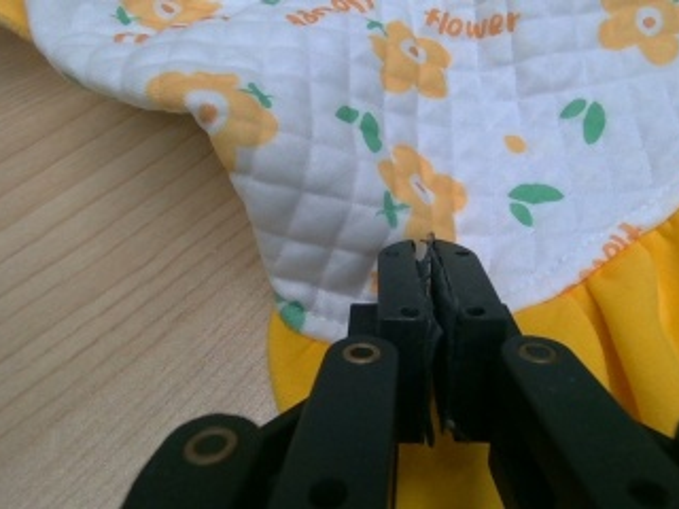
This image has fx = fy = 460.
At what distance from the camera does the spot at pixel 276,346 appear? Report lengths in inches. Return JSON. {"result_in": 4.4}
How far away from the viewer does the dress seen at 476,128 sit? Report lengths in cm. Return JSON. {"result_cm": 12.8}
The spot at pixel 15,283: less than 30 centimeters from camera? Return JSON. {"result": true}
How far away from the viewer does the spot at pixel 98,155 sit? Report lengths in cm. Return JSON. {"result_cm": 13.8}
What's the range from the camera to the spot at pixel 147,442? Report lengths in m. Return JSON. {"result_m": 0.105}
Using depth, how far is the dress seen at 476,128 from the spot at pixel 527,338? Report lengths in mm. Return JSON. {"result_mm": 78}
